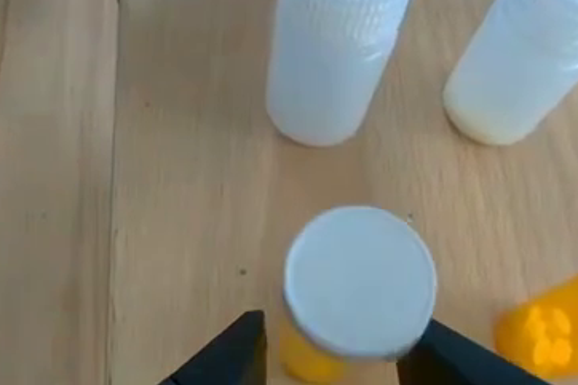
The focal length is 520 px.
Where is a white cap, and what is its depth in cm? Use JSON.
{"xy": [360, 275], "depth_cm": 8.6}
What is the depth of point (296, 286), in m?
0.085
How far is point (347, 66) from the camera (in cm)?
13.6
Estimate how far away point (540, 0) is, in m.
0.131
